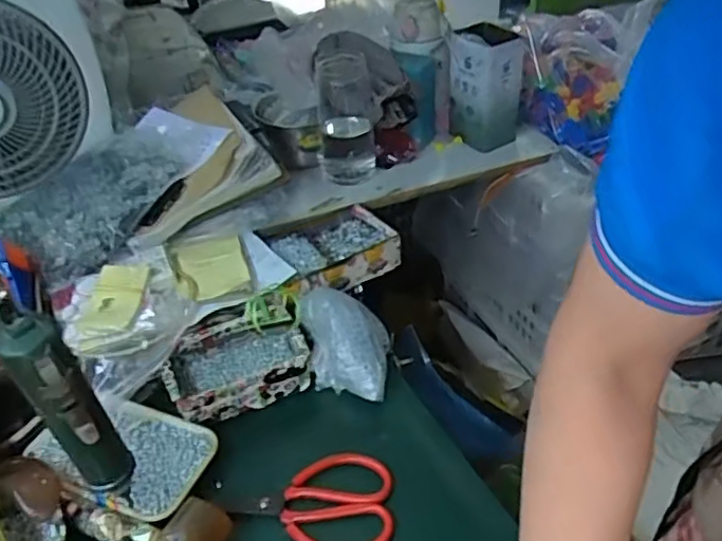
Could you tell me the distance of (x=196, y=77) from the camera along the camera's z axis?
4.272ft

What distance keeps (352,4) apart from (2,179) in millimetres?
685

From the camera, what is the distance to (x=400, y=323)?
136.1cm

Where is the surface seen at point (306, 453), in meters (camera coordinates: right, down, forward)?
(-0.056, 0.186, 0.668)

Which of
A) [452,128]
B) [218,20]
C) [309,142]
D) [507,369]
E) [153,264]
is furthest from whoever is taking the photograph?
[218,20]

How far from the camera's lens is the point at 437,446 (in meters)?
0.666

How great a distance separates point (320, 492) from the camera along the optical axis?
631mm

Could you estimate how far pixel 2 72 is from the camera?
0.873 m

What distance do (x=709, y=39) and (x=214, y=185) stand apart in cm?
68.5

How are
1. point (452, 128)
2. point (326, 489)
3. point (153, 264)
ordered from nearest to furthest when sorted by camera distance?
point (326, 489), point (153, 264), point (452, 128)

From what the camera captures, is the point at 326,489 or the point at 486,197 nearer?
the point at 326,489

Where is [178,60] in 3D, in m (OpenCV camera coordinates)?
(-0.360, -0.414, 1.307)

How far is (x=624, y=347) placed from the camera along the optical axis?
366 mm

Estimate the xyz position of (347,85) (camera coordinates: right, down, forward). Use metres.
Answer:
(-0.019, -0.262, 0.925)

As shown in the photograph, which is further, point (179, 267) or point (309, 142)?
point (309, 142)

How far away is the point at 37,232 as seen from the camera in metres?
0.826

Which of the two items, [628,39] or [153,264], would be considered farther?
[628,39]

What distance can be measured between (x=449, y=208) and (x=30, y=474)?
0.792 m

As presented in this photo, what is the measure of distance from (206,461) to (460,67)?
0.688m

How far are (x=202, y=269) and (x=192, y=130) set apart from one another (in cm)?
23.9

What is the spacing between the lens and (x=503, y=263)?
3.881 feet

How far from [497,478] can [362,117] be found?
0.570 metres

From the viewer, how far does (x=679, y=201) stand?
10.80 inches
